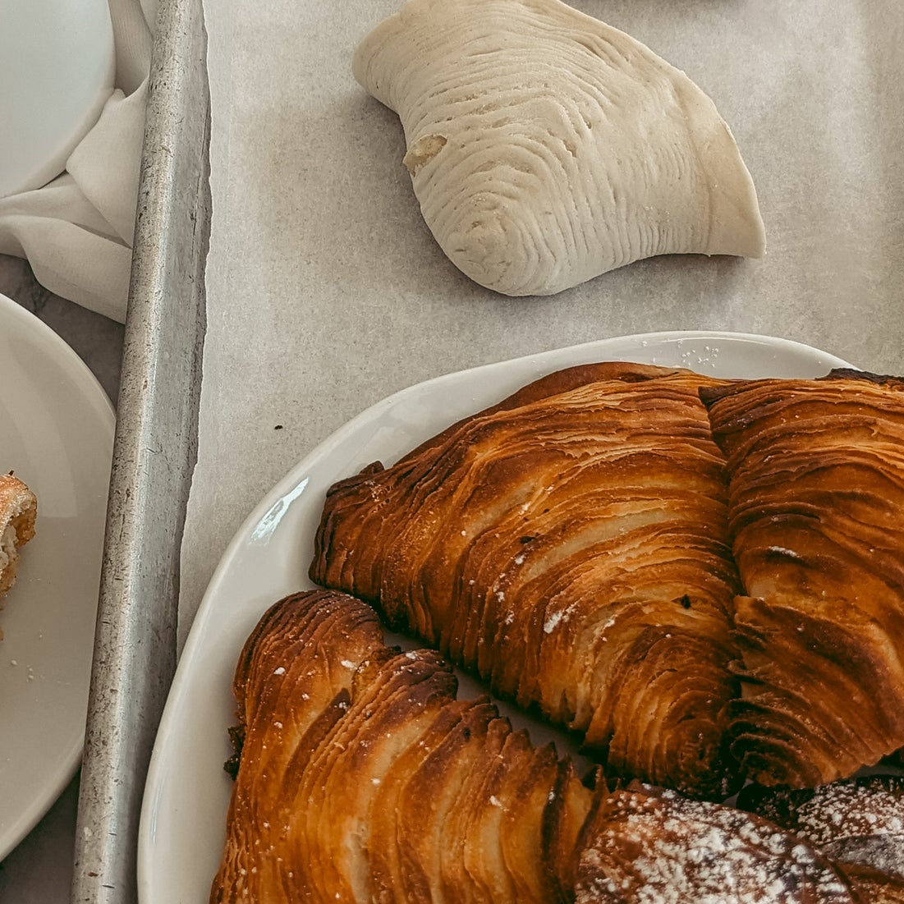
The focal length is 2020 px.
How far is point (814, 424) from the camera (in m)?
0.397
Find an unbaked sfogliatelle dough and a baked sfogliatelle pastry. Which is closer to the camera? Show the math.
Unbaked sfogliatelle dough: pixel (552, 139), depth ≈ 47.5 cm
Baked sfogliatelle pastry: pixel (564, 559), depth ≈ 40.1 cm
Compare the depths: 40.1 < 47.5
Answer: baked sfogliatelle pastry
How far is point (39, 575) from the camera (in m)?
0.441
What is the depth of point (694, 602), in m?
0.393
